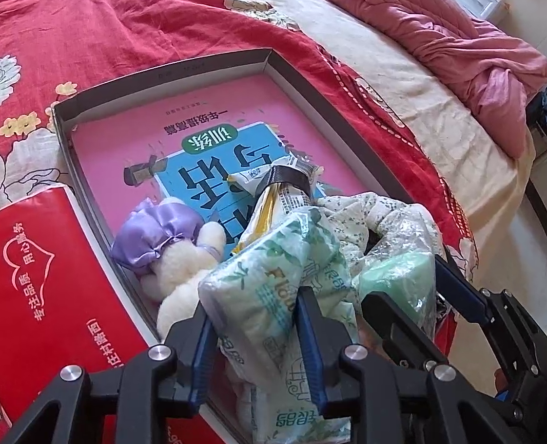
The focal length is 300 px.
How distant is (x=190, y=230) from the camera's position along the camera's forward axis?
16.6cm

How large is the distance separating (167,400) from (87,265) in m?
0.062

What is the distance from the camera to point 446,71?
0.487 metres

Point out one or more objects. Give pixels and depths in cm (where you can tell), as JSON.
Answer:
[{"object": "red floral blanket", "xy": [19, 24]}, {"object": "pink book", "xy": [116, 136], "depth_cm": 20.4}, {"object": "shallow grey box", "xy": [165, 69], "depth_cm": 22.1}, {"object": "red box lid", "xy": [34, 283], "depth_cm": 8.2}, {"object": "purple dress", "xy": [153, 232], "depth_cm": 15.6}, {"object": "green-and-white tissue pack", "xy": [273, 346], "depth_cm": 10.9}]

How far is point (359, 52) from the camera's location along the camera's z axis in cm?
42.1

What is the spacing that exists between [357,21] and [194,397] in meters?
0.671

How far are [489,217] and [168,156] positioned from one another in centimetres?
42.4

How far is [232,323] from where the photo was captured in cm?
10.0

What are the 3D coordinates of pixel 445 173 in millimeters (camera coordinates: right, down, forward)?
(230, -64, 350)

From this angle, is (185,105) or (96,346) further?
(185,105)

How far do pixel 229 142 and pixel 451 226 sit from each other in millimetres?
249

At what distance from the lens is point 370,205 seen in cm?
20.7

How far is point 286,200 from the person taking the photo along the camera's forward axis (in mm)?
176

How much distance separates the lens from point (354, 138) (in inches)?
10.40

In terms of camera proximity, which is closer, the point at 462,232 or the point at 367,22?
the point at 462,232

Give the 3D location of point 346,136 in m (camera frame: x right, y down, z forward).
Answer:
(0.070, -0.080, 0.269)

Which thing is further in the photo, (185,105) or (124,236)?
(185,105)

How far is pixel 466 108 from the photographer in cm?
49.3
